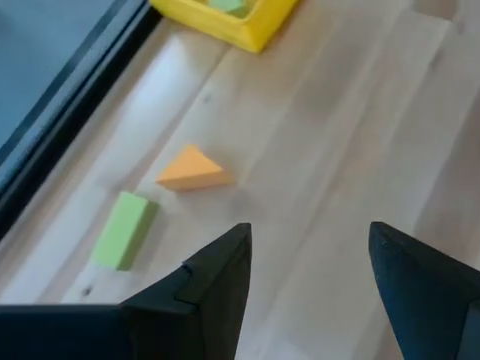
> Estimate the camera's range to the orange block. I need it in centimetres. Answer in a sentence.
That's 25.5 centimeters.
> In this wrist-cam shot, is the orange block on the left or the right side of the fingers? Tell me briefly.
left
